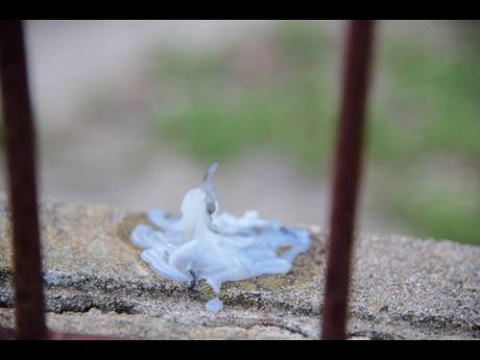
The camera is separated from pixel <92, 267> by 571mm.
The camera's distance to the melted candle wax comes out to 583mm.
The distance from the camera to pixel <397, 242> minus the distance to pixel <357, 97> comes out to 209mm.
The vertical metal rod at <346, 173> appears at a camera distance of 432mm.
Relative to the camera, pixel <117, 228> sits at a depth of 630mm.
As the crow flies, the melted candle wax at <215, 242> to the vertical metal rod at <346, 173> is 165mm.
